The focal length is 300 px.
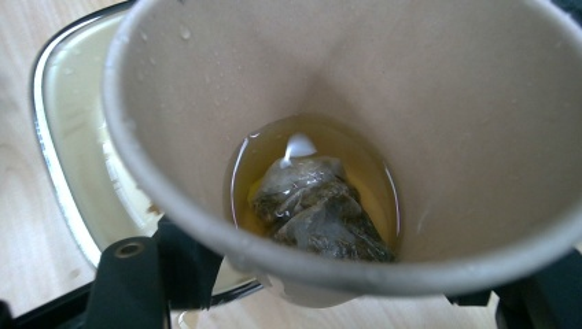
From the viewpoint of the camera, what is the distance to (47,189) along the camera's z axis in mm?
226

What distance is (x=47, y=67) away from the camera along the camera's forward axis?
0.12 meters

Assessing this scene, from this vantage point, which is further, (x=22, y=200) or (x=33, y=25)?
(x=33, y=25)

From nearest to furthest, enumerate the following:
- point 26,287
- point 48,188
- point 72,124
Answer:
1. point 72,124
2. point 26,287
3. point 48,188

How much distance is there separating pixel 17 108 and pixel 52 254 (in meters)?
0.13

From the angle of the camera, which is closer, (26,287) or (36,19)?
(26,287)

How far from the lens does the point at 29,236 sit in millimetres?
214

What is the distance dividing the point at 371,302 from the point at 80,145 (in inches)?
8.77

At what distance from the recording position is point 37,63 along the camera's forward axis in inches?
4.80

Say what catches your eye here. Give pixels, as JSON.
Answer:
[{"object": "paper cup", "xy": [343, 137]}, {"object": "soaked teabag", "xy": [312, 211]}]

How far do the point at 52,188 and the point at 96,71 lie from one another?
0.15m

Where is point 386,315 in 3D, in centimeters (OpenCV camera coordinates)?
(7.6, 12.0, 23.5)

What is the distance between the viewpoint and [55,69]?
12.3 cm

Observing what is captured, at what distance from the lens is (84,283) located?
21.0 cm

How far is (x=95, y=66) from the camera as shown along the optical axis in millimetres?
133

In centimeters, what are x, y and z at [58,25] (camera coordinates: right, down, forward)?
(-21.3, -12.8, 27.2)

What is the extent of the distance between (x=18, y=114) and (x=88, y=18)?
0.562 feet

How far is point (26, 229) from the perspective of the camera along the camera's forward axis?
0.706ft
